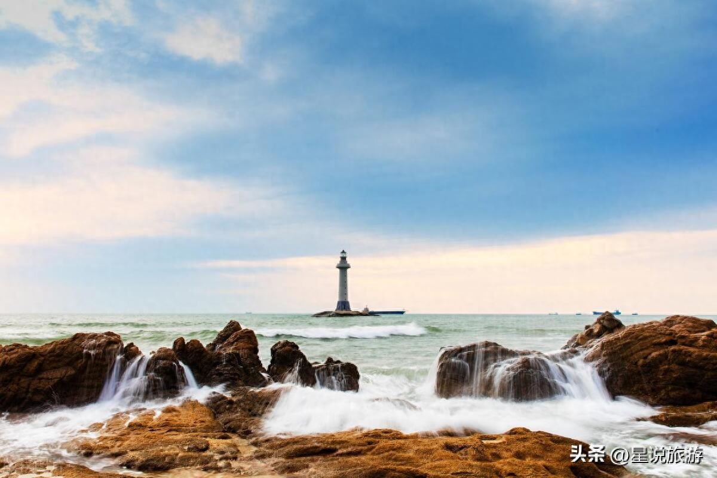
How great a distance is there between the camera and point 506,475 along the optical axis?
4797mm

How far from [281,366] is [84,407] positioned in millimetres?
4206

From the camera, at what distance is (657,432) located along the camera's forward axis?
7633mm

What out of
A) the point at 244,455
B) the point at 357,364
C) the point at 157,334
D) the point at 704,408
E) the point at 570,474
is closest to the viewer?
the point at 570,474

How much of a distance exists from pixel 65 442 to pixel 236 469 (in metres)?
3.29

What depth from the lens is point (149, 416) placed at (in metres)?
7.88

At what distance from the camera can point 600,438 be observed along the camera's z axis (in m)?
7.50

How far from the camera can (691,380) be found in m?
9.32

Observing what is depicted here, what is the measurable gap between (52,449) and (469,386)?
8129 mm

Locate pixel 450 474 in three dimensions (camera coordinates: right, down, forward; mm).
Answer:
(959, 2443, 4801)

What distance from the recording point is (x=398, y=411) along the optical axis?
8211mm

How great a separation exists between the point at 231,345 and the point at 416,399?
15.9 ft

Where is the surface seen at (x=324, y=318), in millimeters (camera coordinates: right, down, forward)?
(-5712, 13162, 76812)

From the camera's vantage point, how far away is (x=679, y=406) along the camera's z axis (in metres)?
9.12

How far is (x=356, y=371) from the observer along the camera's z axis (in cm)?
1175

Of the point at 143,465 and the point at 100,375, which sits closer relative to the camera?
the point at 143,465

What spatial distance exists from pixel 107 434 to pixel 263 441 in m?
2.51

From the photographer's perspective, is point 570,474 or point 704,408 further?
point 704,408

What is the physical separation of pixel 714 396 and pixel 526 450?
19.8 feet

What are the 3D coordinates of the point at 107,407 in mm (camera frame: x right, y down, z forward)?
(-4941, 3319, 9086)

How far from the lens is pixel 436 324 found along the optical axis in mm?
53969

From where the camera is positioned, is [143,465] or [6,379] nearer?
[143,465]

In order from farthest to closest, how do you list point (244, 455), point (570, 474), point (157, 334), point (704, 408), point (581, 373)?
point (157, 334) > point (581, 373) > point (704, 408) > point (244, 455) > point (570, 474)
